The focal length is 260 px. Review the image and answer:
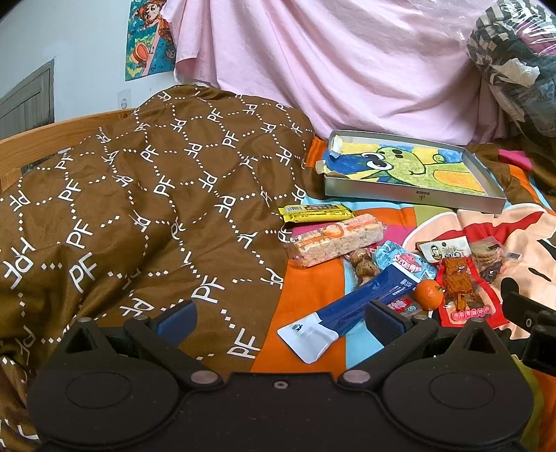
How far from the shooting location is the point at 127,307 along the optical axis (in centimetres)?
20.0

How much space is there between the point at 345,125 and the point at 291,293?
18.85 inches

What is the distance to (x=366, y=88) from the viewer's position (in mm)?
549

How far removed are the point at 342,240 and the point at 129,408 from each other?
0.293 meters

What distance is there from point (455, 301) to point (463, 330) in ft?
0.748

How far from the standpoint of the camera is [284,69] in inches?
20.42

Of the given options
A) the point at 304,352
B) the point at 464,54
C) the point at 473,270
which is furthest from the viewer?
the point at 464,54

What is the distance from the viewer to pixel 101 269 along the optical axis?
191mm

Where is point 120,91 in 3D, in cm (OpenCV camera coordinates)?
(-54.5, -50.2, 65.3)

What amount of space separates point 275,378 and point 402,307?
9.13 inches

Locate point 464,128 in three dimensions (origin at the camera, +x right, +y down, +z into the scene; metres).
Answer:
(0.504, -0.305, 0.533)

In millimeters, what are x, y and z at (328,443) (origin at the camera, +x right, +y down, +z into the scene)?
(9, 40, 39)

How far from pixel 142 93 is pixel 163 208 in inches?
24.87

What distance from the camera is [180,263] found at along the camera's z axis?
0.279 meters

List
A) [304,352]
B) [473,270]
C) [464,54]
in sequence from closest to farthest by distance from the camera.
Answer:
[304,352] → [473,270] → [464,54]

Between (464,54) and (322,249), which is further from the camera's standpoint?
(464,54)

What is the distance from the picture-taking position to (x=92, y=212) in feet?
0.729

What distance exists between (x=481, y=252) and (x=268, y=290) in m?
0.301

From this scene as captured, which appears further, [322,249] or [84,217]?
[322,249]

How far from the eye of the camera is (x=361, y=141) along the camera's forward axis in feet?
1.870

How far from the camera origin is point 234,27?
0.487 m

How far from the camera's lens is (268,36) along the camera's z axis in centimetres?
48.2

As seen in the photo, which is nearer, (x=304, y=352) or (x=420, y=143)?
(x=304, y=352)
